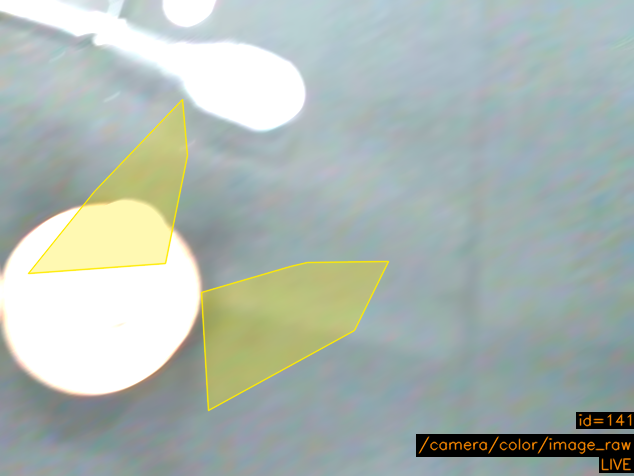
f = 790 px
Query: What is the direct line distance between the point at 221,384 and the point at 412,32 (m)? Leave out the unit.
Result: 0.253
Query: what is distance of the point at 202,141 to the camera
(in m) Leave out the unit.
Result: 0.421
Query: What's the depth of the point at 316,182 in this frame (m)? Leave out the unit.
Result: 0.436
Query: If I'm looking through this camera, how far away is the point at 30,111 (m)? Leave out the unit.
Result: 0.395
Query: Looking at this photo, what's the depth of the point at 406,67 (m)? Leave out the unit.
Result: 0.484
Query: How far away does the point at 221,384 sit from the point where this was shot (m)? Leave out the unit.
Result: 0.381
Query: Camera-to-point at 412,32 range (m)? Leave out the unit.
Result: 0.496
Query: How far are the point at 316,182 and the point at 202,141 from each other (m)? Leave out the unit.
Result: 0.065
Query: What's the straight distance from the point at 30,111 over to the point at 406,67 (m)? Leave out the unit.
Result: 0.219
